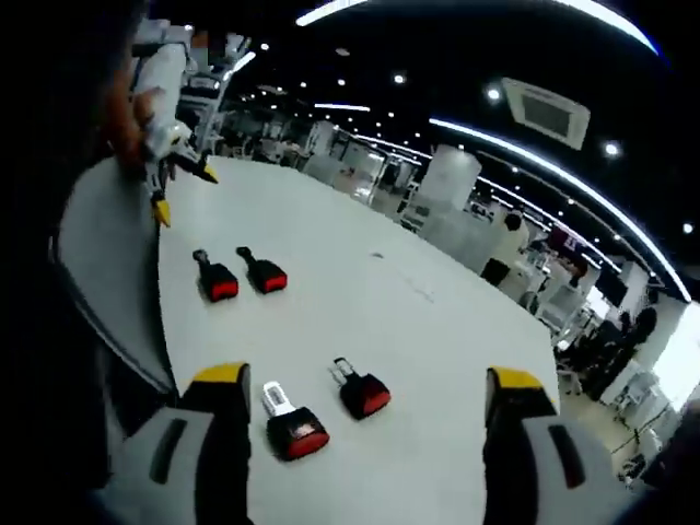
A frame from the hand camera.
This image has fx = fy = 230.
pixel (x=276, y=88) distance from lens ... 4.550 m.
depth order pixel (x=211, y=328) vs pixel (x=380, y=225) - farther ... Pixel (x=380, y=225).
direct distance pixel (x=276, y=88)–pixel (x=247, y=350) ... 6.889 m.
3D dist pixel (x=232, y=105) to pixel (x=433, y=254) ... 6.482 m.
real distance pixel (x=211, y=328) to pixel (x=380, y=225) ... 1.033 m.
farther from camera (pixel (x=247, y=350) vs pixel (x=480, y=304)) ... Pixel (x=480, y=304).
